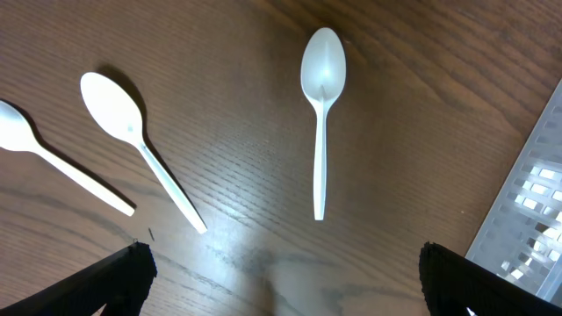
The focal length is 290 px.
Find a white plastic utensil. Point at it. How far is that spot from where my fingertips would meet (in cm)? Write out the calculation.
Where the fingertips would meet: at (279, 259), depth ≈ 9.5 cm
White plastic utensil: at (322, 67), depth ≈ 23.6 cm
Ahead = object depth - fingertip depth = 23.6 - 9.5 = 14.1 cm
Right of the fingertips ≈ 3.4 cm
Down from the fingertips ≈ -10.9 cm
Total distance = √(ahead² + right² + down²) = √(14.1² + 3.4² + (-10.9)²) = 18.1 cm
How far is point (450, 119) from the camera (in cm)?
25.7
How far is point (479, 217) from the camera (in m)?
0.275
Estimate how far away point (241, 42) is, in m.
0.243
